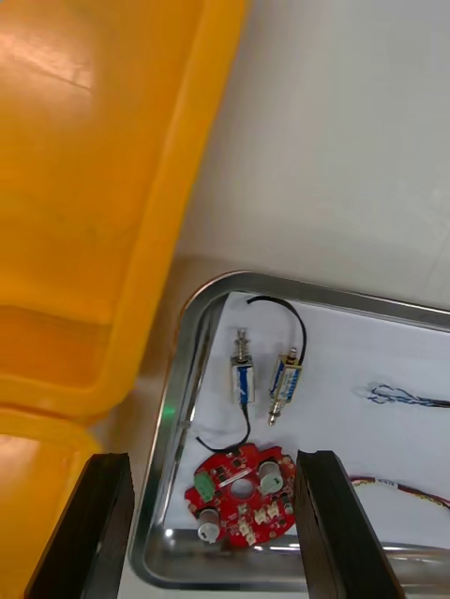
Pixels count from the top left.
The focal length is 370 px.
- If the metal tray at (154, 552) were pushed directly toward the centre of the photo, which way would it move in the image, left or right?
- Right.
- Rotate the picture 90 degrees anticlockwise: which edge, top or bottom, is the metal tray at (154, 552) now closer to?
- Bottom.
